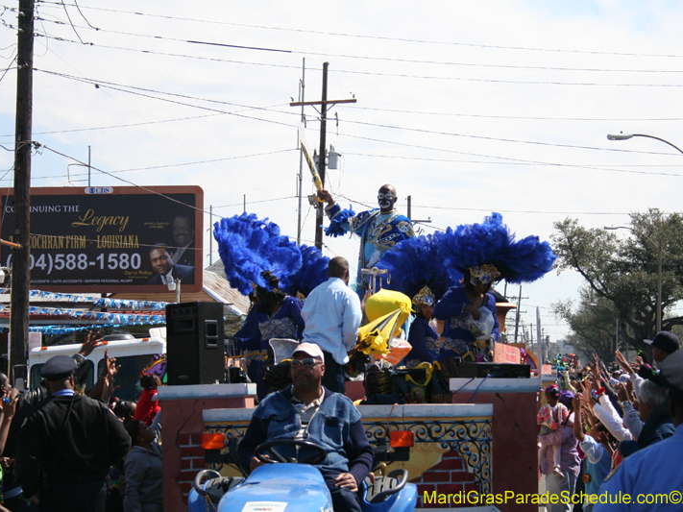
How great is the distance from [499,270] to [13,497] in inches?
217

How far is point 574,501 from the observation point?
251 inches

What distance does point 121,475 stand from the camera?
7.25 m

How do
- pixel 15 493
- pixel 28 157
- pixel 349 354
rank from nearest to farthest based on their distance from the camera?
pixel 15 493 < pixel 349 354 < pixel 28 157

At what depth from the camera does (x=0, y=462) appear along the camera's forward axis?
5.68 m

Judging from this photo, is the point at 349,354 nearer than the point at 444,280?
Yes

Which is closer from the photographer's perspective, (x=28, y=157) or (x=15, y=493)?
(x=15, y=493)

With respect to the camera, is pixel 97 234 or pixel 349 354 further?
pixel 97 234

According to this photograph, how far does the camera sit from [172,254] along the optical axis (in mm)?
31939

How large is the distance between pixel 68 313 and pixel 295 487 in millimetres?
19231

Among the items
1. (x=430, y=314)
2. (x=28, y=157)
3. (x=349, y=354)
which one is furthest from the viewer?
(x=28, y=157)

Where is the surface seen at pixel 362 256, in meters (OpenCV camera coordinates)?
(0.31, 0.01, 10.90)

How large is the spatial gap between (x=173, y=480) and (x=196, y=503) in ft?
5.65

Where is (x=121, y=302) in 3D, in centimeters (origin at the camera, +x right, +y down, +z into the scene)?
(-719, 151, 2449)

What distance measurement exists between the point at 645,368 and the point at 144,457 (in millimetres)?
4212

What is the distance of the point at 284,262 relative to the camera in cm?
973

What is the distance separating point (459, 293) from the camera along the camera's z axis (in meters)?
8.32

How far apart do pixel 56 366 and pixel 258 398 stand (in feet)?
9.63

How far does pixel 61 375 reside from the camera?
17.0 feet

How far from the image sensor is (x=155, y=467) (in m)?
6.55

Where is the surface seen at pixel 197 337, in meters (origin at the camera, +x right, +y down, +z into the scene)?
(-1.32, 0.75, 6.87)

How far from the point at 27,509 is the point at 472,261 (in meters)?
5.14

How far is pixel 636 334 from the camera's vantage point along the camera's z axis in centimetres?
4517
